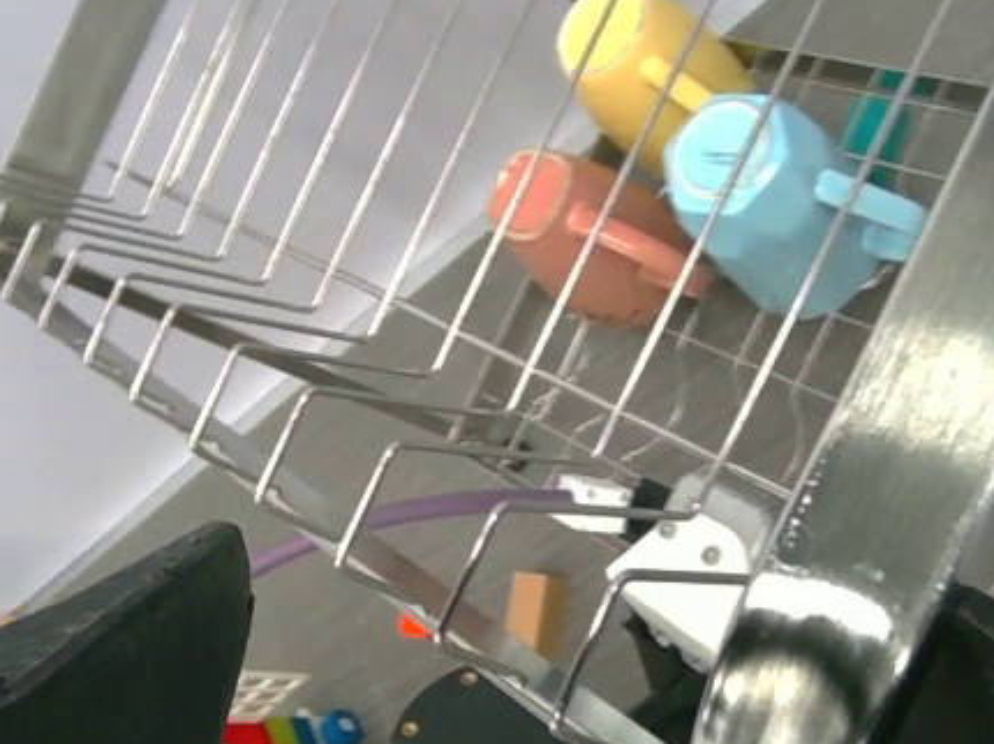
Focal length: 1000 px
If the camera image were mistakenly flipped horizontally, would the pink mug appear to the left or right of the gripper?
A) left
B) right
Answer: A
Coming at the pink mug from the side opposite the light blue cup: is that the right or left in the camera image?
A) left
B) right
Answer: A
